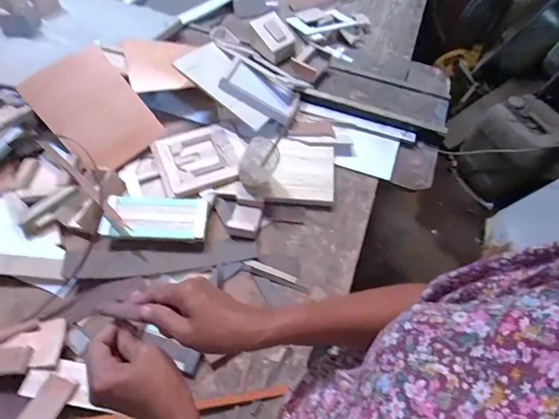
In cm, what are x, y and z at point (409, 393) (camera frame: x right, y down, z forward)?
(8.4, 11.9, 23.0)

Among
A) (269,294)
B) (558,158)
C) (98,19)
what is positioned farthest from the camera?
(558,158)

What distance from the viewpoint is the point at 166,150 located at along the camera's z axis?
0.709 metres

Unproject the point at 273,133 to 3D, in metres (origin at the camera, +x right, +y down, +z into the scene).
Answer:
(-0.014, -0.169, 0.797)

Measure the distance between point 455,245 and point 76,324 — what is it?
54.37 inches

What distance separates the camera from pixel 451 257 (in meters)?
1.466

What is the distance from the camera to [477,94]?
1.811 m

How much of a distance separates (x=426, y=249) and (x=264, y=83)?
1.055 meters

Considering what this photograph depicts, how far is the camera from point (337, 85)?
868 millimetres

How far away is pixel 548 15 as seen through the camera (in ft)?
4.915

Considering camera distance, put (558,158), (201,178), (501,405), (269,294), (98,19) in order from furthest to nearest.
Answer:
(558,158) > (98,19) > (201,178) > (269,294) > (501,405)

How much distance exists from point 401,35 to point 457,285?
0.917 metres

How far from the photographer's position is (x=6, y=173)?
0.676m

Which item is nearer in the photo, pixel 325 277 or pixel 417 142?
pixel 325 277

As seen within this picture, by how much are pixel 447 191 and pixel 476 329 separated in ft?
4.802

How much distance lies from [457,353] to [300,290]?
0.386 meters

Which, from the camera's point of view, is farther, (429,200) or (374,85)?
(429,200)

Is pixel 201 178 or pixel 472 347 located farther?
pixel 201 178

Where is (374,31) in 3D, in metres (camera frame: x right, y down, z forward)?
(0.272, -0.512, 1.028)

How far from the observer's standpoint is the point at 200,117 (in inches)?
31.34

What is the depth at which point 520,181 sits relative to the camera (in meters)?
1.581

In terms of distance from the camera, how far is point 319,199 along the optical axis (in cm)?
68.5

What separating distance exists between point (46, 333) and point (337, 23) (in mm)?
987
